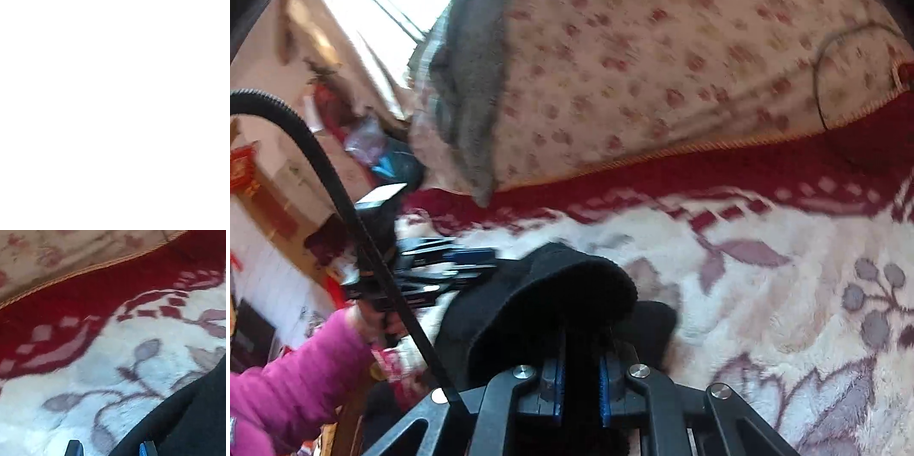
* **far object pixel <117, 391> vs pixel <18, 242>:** pixel <18, 242>
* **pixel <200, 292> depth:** 0.356 meters
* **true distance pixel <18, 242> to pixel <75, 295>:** 0.101 meters
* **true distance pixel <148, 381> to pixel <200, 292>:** 0.208 meters
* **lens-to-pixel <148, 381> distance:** 0.209 meters
